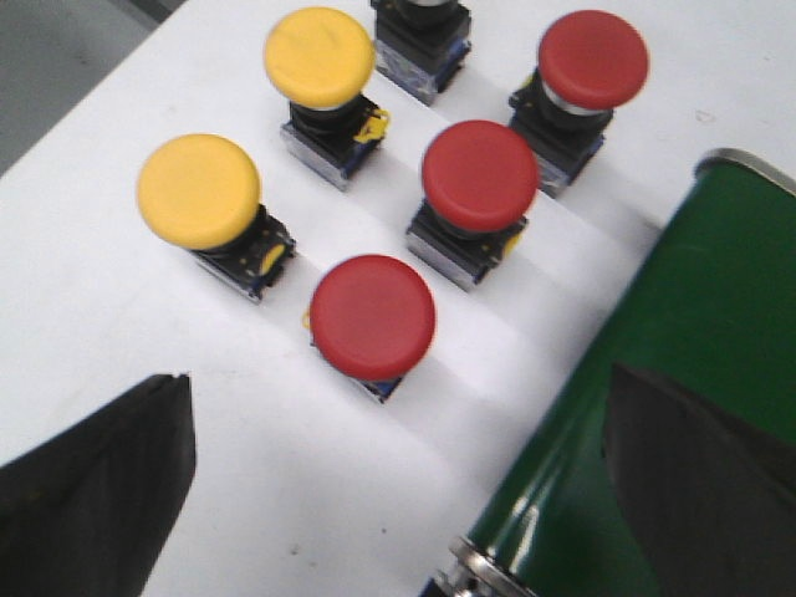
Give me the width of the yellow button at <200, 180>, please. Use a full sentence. Width-wise, the yellow button at <200, 180> comes in at 37 millimetres.
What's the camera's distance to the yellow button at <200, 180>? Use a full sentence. Along the camera's viewing axis, the yellow button at <200, 180> is 192 millimetres out.
